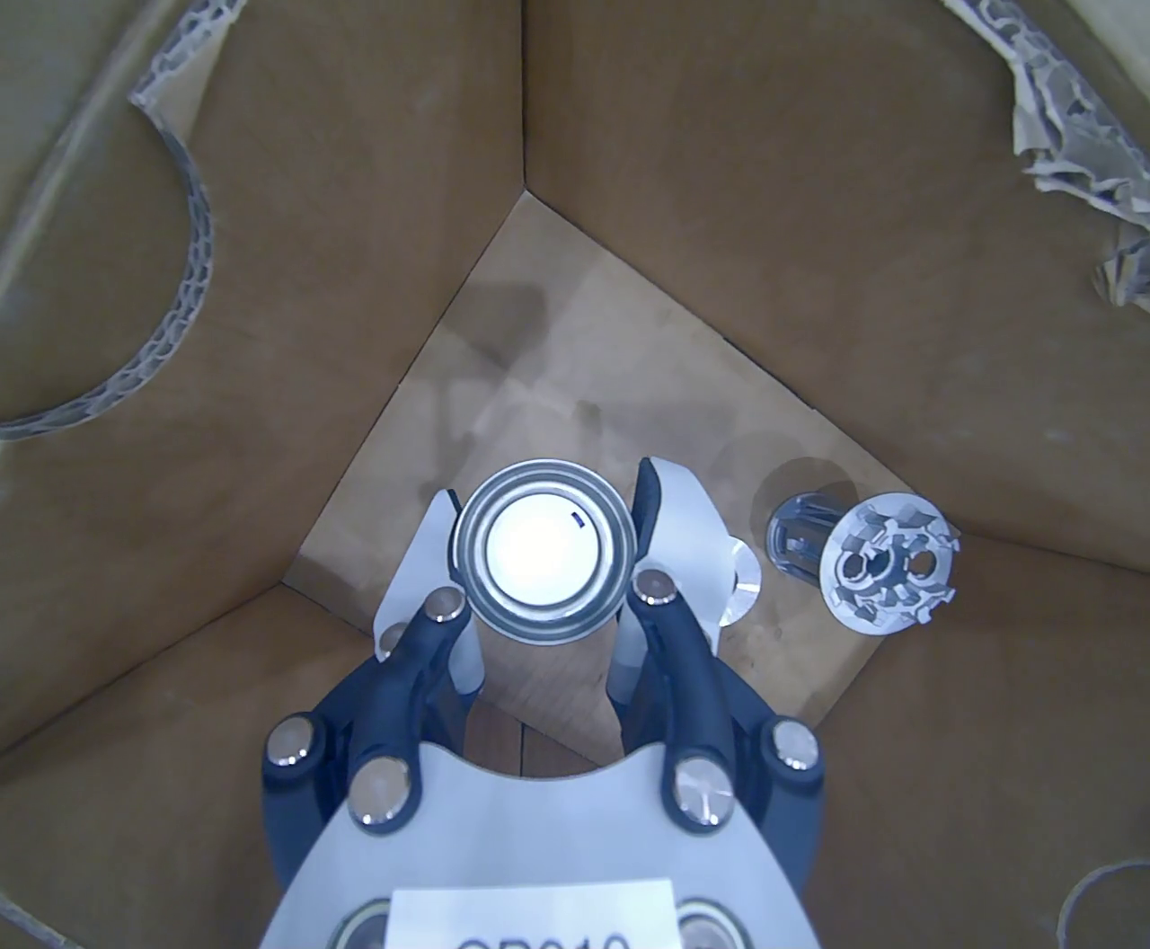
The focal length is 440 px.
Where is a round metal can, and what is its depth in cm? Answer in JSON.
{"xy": [544, 542], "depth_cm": 10.2}
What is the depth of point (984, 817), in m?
0.153
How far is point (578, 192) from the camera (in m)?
0.168
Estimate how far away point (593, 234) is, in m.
0.190
